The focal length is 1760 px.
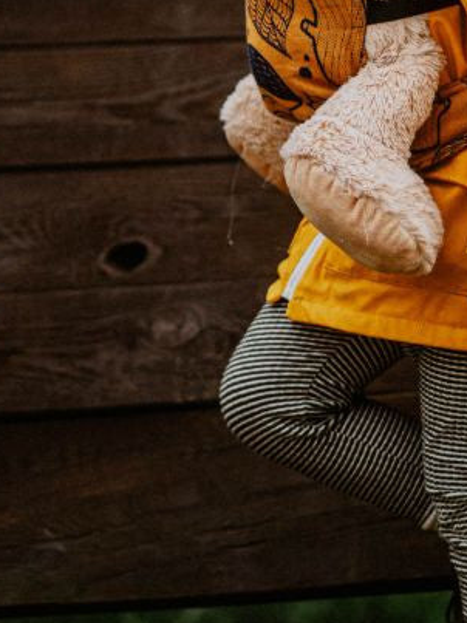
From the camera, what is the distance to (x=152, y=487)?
3.00m

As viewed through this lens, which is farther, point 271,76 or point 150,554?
point 150,554

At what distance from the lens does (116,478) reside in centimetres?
300

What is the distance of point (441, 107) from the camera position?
2350 millimetres

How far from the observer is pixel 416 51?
90.0 inches

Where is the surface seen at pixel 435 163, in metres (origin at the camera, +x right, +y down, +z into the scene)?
(0.27, -0.20, 2.37)

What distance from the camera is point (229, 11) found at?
9.82 feet

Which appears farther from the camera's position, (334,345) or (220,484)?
(220,484)

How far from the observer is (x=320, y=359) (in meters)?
2.55

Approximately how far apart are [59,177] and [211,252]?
285 millimetres

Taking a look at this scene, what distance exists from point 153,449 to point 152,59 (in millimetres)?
658

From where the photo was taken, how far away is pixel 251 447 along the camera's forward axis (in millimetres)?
2608

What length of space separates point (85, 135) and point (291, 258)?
561 millimetres

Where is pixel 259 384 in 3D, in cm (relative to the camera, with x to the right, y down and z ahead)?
(4, 10, 255)

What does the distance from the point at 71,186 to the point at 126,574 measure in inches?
25.7

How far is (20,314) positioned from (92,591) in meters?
0.47

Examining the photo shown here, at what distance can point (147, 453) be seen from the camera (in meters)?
3.00

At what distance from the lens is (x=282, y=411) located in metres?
2.55

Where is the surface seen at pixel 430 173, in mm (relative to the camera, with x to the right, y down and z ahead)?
(267, -186, 2376)

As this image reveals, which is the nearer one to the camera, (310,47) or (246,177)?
(310,47)

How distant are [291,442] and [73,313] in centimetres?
58
